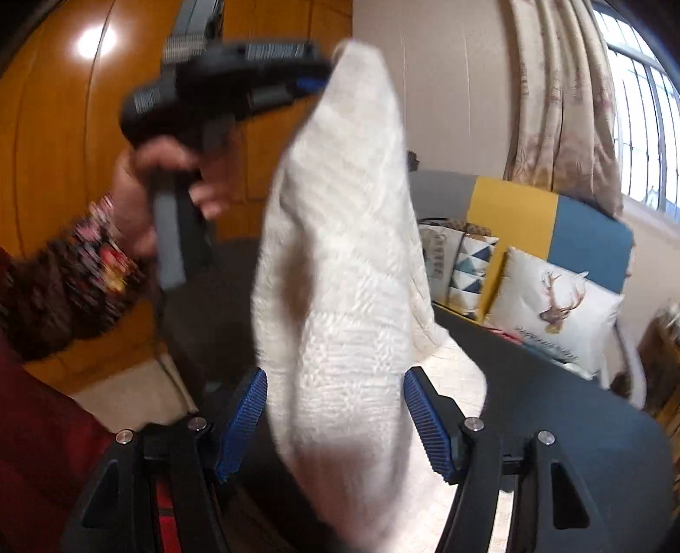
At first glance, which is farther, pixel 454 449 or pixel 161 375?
pixel 161 375

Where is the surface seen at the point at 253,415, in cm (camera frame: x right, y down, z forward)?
(-3.6, 5.6, 9.4)

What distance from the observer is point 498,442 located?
0.059 m

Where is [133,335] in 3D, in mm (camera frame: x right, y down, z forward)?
(-1232, 326, 1200)

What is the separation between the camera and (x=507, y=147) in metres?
0.961

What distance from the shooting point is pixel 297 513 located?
0.211 metres

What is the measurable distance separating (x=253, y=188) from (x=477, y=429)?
1.281 m

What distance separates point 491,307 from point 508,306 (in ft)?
0.293

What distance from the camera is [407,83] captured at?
46.12 inches

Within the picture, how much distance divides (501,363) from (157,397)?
5.302 ft

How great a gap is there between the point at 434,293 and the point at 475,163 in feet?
2.304

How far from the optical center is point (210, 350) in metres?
0.500

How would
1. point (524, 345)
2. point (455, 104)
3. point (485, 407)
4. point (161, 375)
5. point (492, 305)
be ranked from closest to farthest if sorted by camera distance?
point (485, 407) → point (524, 345) → point (492, 305) → point (455, 104) → point (161, 375)

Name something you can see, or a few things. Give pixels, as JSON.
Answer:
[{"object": "dark table", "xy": [557, 386]}]

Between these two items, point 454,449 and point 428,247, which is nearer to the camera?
point 454,449

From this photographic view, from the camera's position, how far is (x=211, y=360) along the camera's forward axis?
47.3cm

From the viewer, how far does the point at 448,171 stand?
3.683ft

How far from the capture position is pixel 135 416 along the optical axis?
3.237 ft
